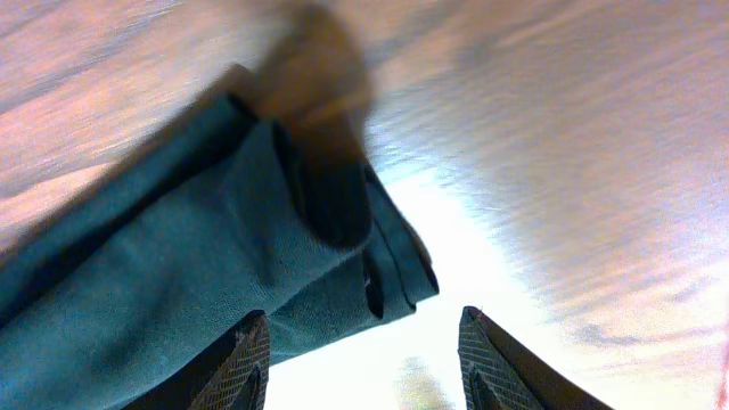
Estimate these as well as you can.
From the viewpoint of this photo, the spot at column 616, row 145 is 152 mm away.
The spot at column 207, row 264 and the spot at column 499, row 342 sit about 125 mm from each other.
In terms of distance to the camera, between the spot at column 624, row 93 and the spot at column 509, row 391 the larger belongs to the spot at column 624, row 93.
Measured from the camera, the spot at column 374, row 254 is 176 mm away.
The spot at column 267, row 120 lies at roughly 138 mm from the camera.
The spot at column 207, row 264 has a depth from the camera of 158 mm.
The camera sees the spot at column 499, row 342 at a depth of 75 mm.
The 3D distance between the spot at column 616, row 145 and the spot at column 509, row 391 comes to 134 mm.
